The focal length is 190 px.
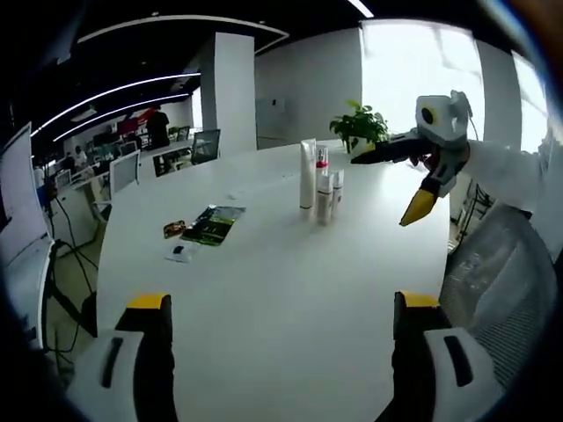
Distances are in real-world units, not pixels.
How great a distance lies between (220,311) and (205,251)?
0.147 m

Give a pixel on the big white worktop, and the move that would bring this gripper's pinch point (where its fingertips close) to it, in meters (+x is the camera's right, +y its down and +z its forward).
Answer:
(264, 290), offset (-0.029, 0.072, 0.146)

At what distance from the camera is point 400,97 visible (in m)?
1.758

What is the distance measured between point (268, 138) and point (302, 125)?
91.6cm

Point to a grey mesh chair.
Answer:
(501, 272)

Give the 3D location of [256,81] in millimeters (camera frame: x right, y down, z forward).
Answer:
(-617, -2845, 3311)

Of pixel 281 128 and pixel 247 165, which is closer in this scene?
pixel 247 165

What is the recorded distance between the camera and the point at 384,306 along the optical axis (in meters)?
0.226

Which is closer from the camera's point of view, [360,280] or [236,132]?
[360,280]

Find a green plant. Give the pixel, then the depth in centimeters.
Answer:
(358, 129), 97.2 centimeters

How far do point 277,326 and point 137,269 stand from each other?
308mm

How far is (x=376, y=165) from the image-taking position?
902mm

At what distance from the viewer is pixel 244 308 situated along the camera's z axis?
24.1 cm

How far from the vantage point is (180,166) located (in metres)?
2.045

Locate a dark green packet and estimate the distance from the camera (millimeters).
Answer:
(211, 225), 428 millimeters

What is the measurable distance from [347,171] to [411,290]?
635 millimetres

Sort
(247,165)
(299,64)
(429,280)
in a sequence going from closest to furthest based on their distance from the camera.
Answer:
(429,280) < (247,165) < (299,64)

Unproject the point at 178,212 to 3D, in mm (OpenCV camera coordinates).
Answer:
(-320, 2, 496)

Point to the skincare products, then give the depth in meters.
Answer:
[322,181], 0.383 meters

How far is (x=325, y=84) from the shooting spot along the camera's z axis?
93.81 inches

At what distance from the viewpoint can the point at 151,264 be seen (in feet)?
0.997

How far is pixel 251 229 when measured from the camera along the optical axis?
414 mm
